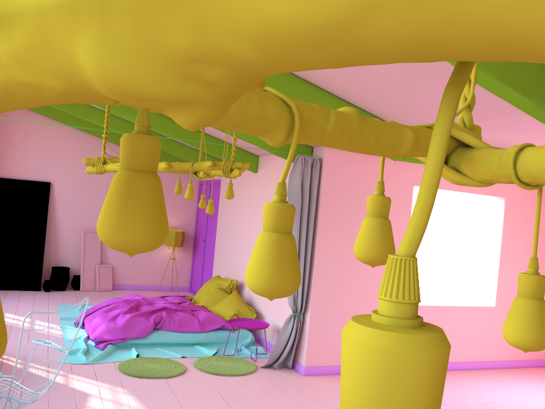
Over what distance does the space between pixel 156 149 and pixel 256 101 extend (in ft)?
0.72

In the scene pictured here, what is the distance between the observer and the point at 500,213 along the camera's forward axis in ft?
26.4

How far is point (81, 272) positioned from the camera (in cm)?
1114

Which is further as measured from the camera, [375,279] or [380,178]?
[375,279]

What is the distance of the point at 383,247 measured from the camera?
4.17 feet

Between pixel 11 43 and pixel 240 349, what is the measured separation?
758cm

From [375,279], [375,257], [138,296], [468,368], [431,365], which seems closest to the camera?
[431,365]

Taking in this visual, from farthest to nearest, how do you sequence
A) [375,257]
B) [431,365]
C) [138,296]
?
1. [138,296]
2. [375,257]
3. [431,365]

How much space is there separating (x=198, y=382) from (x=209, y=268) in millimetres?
5002

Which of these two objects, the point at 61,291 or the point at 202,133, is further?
the point at 61,291

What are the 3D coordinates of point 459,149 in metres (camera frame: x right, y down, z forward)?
(0.49, -0.14, 1.40)

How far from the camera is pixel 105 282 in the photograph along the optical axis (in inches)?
450

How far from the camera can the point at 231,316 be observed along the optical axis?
8105 millimetres

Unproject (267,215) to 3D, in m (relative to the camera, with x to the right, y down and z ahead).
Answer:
(-0.01, 0.02, 0.94)

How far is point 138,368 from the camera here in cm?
632

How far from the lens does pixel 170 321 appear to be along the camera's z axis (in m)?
7.66

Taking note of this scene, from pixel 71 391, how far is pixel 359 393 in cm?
591

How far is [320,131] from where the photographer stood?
1.02 m

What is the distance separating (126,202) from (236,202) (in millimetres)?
9105

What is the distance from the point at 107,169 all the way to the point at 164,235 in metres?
5.46

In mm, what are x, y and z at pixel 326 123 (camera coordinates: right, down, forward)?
(104, -155, 1030)

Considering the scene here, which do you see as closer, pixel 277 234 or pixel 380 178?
pixel 277 234

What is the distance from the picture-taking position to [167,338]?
751 cm
